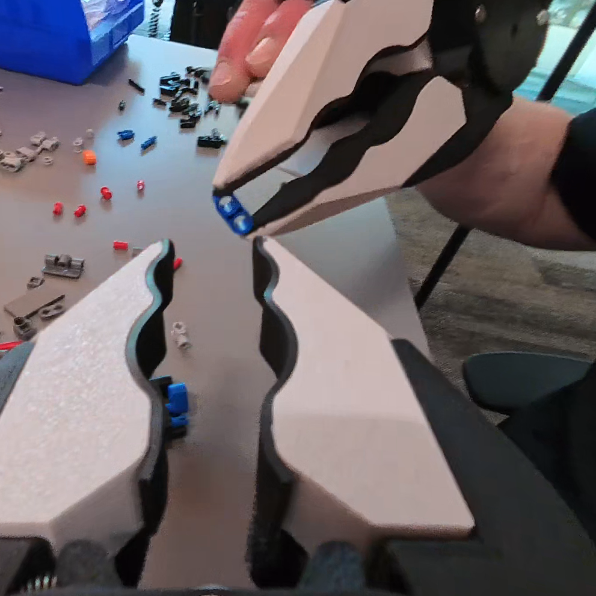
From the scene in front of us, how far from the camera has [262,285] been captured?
0.398 ft

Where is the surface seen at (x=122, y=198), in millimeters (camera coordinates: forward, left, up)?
(370, 144, 82)

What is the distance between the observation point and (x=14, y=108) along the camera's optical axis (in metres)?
0.426

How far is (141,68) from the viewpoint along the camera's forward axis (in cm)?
57.5

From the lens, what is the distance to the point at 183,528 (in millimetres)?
207

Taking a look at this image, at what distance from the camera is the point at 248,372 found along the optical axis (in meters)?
0.280

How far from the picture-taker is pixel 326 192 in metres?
0.156

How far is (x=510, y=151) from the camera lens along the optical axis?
37.6 cm

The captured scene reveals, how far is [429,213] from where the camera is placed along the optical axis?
6.978 ft

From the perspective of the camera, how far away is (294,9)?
6.63 inches
